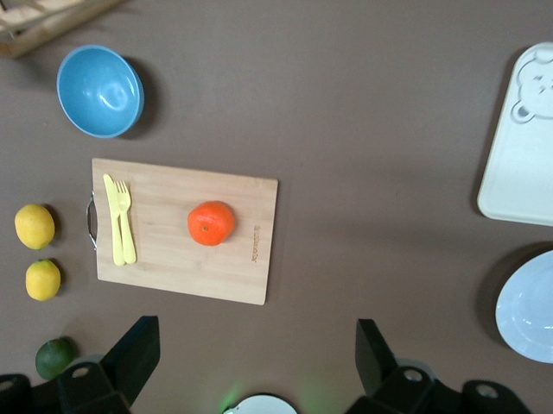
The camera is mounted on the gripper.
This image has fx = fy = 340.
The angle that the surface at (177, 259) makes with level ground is 1°.
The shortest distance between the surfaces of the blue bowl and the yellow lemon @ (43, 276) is 27.3 cm.
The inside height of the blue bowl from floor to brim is 3.8 cm.
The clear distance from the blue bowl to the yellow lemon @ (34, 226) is 17.1 cm.
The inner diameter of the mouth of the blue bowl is 12.4 cm.
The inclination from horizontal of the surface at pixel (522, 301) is 16°.
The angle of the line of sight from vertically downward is 15°.
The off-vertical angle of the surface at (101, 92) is 72°.
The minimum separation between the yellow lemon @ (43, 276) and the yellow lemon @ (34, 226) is 3.6 cm.
